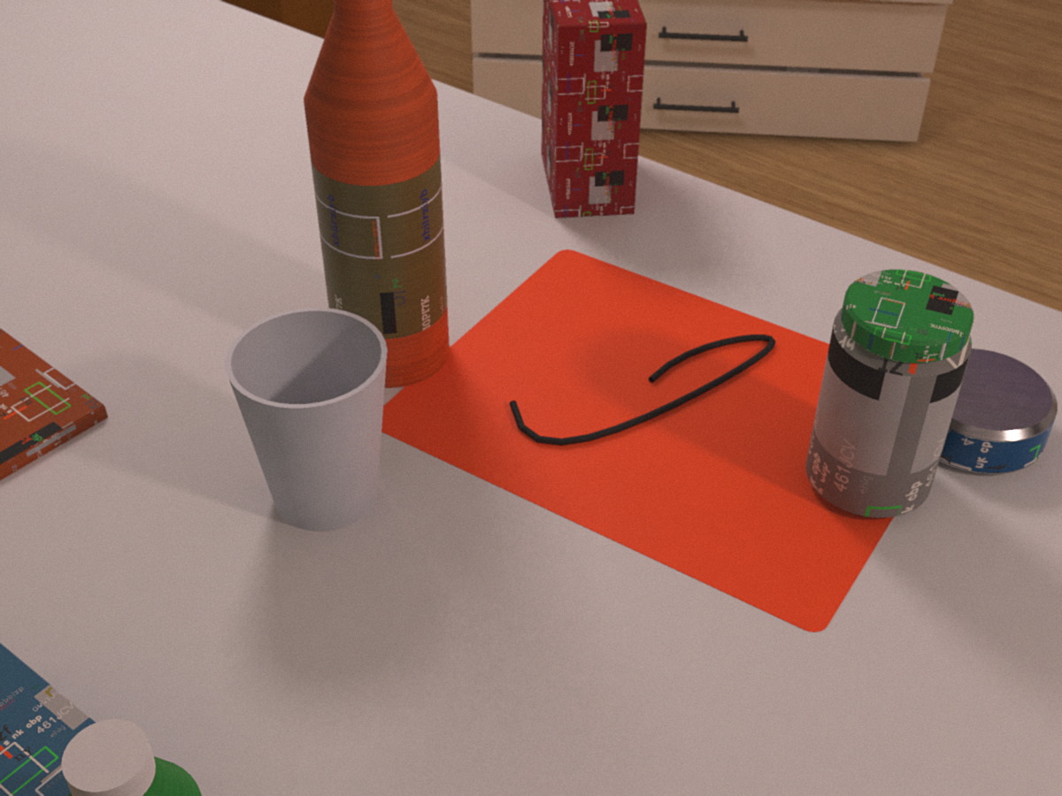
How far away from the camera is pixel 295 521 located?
72.7 centimetres

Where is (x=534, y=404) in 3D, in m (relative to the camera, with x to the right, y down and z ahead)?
(0.002, 0.004, 0.812)

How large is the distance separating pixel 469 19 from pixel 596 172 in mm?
2110

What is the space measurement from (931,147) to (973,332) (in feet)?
5.762

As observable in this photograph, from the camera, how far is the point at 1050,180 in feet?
7.899

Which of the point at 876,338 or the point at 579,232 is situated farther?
the point at 579,232

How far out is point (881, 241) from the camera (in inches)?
88.56

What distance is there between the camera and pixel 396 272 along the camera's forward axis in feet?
2.517

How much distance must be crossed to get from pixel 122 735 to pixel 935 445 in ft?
1.481

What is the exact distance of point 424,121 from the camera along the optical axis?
719 mm

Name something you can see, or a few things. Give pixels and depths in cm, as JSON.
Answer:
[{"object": "can", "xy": [999, 416], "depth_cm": 75.3}]

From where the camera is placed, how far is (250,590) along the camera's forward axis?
0.695m

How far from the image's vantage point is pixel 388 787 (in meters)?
0.604

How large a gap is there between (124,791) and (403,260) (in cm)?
38.9

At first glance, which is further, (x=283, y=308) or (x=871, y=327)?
(x=283, y=308)

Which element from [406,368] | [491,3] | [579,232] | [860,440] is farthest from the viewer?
[491,3]

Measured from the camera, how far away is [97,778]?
1.469 feet

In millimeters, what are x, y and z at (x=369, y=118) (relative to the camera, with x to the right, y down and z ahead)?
(-88, -153, 701)
